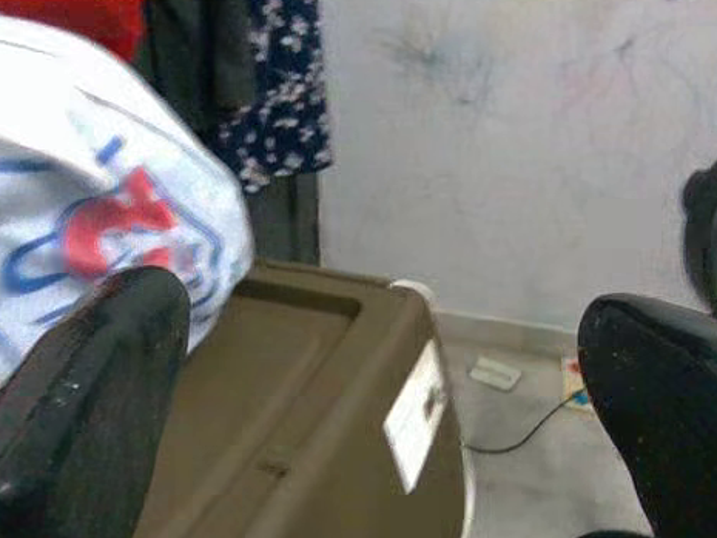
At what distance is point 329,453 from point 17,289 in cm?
16.8

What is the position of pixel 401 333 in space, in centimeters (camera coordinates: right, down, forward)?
(2.8, 4.3, 41.3)

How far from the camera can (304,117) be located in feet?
4.018

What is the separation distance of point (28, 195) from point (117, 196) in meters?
0.043

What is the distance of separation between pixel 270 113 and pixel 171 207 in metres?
0.841

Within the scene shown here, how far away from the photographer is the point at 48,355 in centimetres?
6.9

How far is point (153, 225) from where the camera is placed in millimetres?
335

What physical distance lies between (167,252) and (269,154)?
87.1 centimetres

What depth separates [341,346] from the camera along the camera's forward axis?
1.307 feet

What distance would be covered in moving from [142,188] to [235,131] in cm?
75.2

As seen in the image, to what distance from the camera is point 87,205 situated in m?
0.309

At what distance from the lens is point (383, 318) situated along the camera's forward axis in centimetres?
42.4

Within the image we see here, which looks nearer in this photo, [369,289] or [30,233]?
[30,233]

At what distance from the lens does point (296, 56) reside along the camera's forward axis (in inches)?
46.27

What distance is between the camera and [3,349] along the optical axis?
0.283 m

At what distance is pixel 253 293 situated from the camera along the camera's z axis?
1.548 ft

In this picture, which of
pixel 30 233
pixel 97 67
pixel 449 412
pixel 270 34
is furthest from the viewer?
pixel 270 34

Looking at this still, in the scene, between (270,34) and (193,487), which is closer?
(193,487)

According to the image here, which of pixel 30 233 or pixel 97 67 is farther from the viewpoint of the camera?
pixel 97 67

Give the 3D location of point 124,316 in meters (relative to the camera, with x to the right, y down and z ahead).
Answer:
(-0.030, 0.006, 0.080)

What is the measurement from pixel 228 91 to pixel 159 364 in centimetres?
87.1

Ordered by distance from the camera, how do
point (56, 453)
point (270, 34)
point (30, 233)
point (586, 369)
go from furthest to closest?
point (270, 34)
point (30, 233)
point (586, 369)
point (56, 453)

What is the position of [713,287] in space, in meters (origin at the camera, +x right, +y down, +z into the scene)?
(0.359, 0.019, 0.639)
